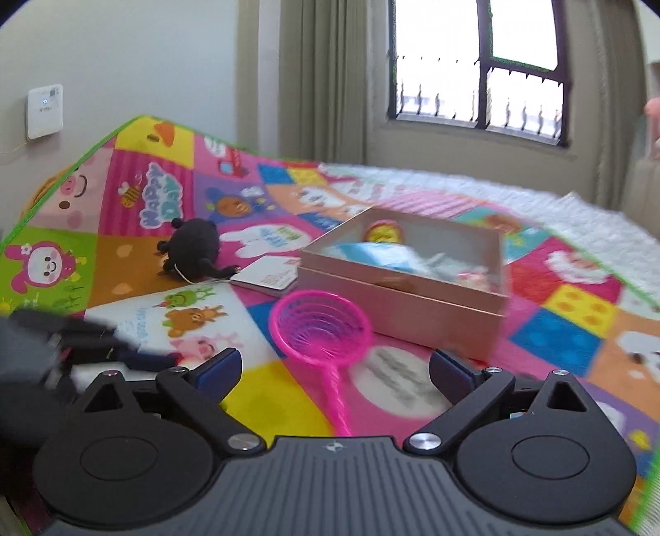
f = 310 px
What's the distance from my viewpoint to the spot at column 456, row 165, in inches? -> The spot at column 456, row 165 sits about 78.3in away.
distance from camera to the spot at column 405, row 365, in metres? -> About 0.247m.
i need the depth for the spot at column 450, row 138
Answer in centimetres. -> Looks like 192.5cm.
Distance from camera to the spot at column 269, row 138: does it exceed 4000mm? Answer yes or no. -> no
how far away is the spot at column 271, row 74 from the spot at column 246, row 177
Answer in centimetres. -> Around 129.2cm, point to point.
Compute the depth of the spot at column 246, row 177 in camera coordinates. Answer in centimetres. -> Its depth is about 73.6cm.
